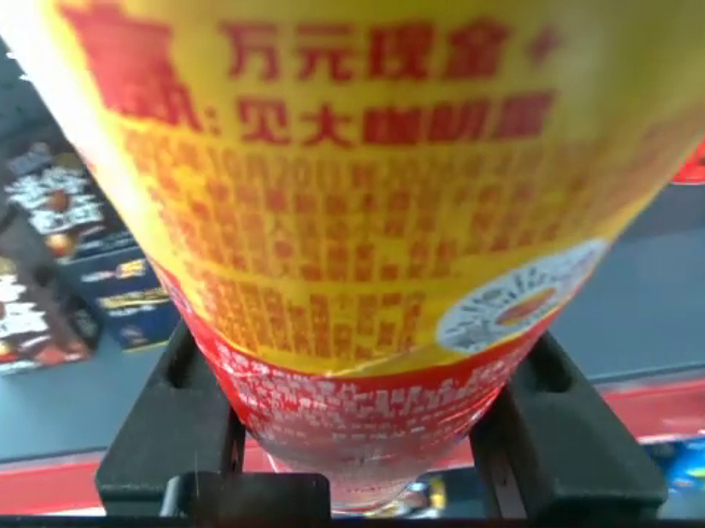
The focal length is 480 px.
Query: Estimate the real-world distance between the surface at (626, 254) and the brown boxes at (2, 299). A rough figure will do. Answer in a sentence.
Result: I get 499 millimeters.
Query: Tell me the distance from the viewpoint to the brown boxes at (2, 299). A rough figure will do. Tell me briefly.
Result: Close to 346 millimeters.
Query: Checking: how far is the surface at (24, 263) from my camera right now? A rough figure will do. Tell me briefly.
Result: Approximately 339 millimeters.
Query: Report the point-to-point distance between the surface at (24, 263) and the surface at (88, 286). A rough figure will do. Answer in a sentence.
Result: They're about 49 millimeters apart.
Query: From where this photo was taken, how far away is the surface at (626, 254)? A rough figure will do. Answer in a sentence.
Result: The depth is 414 millimeters.
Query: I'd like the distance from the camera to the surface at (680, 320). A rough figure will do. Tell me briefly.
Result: Looks like 360 millimeters.
